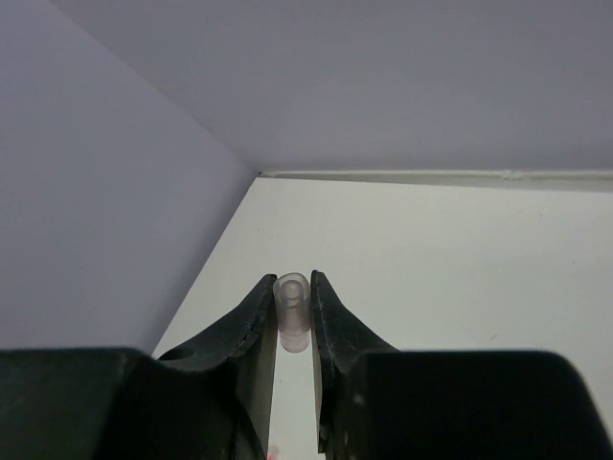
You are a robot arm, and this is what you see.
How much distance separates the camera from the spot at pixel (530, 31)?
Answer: About 30.9 cm.
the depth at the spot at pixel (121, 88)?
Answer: About 73.8 cm.
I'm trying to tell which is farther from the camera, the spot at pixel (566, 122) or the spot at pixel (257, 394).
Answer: The spot at pixel (566, 122).
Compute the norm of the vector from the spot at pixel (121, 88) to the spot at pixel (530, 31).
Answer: About 70.8 cm.
